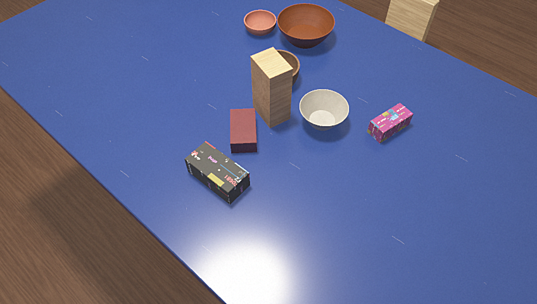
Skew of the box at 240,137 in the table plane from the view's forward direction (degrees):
3
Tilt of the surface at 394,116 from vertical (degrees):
90
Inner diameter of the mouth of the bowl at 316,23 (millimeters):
138
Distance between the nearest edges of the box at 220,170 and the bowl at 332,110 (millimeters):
170
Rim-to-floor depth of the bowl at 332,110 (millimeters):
41
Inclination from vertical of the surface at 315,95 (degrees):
27
